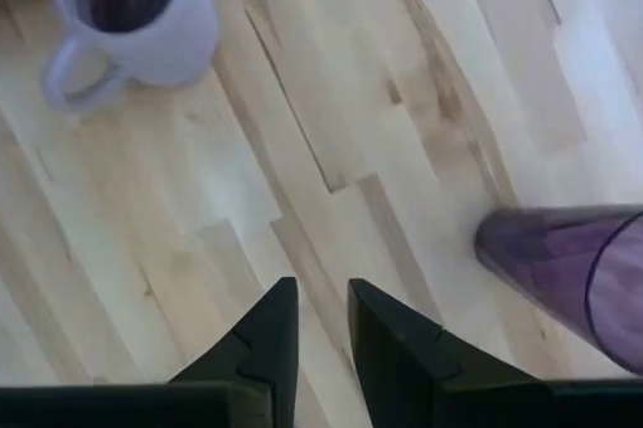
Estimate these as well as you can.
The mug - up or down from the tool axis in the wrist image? up
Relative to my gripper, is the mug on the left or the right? left
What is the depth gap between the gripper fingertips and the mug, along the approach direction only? ~19.9cm
